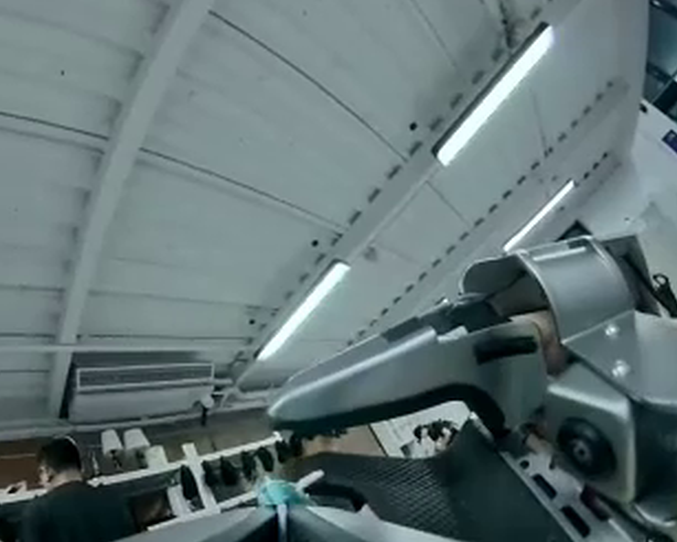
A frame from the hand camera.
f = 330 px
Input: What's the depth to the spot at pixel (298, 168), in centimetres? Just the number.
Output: 223.8
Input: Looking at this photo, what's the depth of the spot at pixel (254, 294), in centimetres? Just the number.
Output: 291.4
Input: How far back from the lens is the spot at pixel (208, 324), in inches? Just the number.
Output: 112.2
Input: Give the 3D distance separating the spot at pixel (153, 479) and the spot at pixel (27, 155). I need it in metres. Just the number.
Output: 2.320
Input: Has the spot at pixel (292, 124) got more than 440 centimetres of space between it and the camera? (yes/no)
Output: no
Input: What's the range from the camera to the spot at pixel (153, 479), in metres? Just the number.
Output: 1.941
